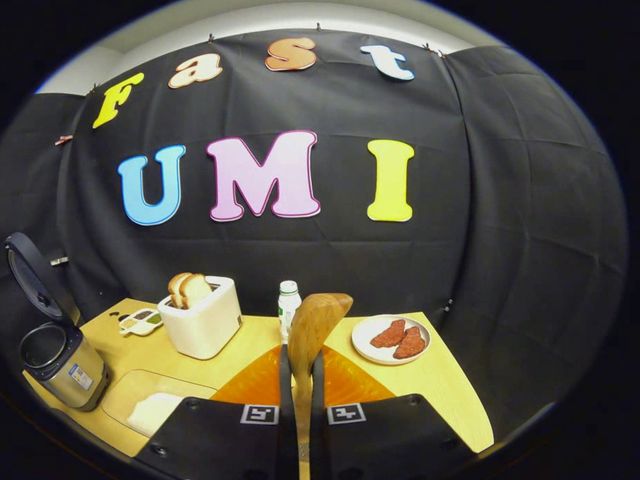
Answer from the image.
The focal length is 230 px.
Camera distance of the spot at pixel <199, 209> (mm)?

About 639 millimetres from the camera.

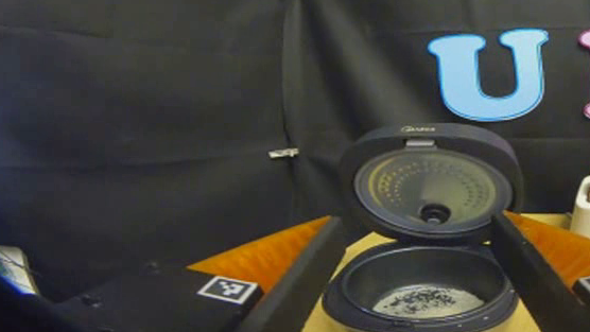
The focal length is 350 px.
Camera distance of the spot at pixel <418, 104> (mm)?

About 945 millimetres from the camera.

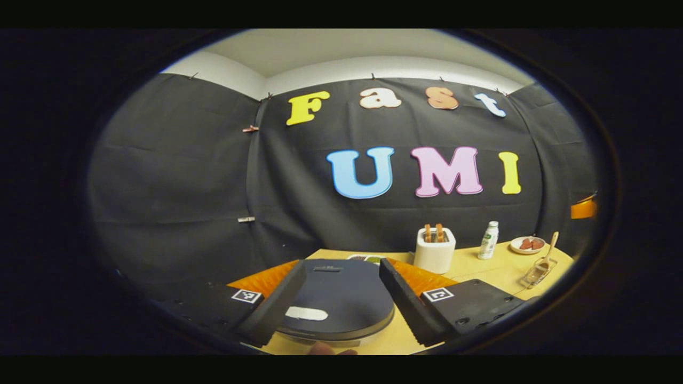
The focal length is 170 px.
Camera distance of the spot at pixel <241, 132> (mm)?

About 938 millimetres from the camera.

